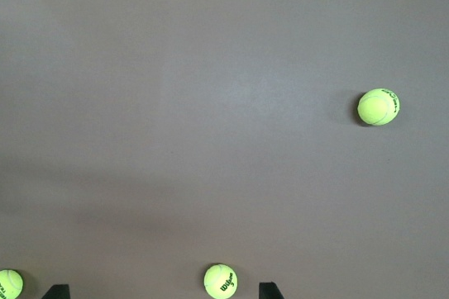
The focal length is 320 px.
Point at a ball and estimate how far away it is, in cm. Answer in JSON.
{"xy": [378, 107], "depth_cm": 57.1}
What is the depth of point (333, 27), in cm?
60.7
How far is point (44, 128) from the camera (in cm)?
66.6
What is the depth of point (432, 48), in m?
0.602
